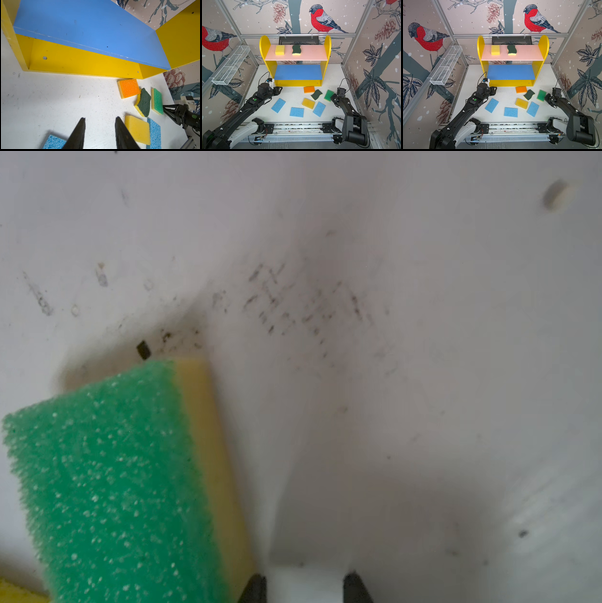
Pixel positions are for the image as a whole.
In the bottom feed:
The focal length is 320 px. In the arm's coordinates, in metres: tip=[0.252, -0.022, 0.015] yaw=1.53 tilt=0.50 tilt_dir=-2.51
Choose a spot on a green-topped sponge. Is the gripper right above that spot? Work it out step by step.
Green-topped sponge: at (124, 512)
Spot straight below the gripper: (313, 577)
Gap right in the image ~ -0.051 m
Gap up in the image ~ 0.022 m
Image right, in the arm's axes = (cos(yaw), sin(yaw)) = (cos(1.53), sin(1.53)) = (0.041, 0.999)
Image up, in the arm's axes = (-sin(yaw), cos(yaw)) = (-0.999, 0.041)
Move = gap right * image right + gap up * image up = -0.051 * (0.041, 0.999) + 0.022 * (-0.999, 0.041) = (-0.024, -0.050) m
Target = tip + move = (0.252, -0.022) + (-0.024, -0.050) = (0.228, -0.072) m
Distance to move = sqrt((-0.024)**2 + (-0.050)**2) = 0.055 m
Lined up (within 0.02 m)? 0.055 >= 0.02, so no
